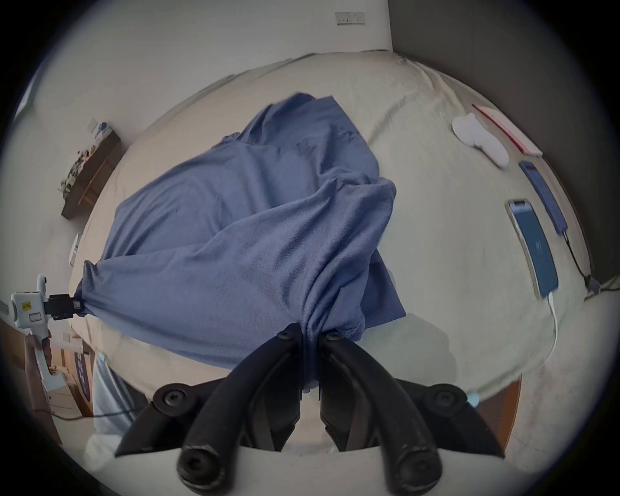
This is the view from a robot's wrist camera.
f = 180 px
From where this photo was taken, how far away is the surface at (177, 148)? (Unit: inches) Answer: Maybe 15.4 in.
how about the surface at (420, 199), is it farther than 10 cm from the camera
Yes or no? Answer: yes
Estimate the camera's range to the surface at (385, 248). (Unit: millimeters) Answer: Roughly 169 mm.
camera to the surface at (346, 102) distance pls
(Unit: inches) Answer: It's about 12.0 in away.
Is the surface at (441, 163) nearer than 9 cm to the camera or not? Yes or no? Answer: no
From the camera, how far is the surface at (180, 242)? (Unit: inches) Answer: About 8.7 in from the camera.
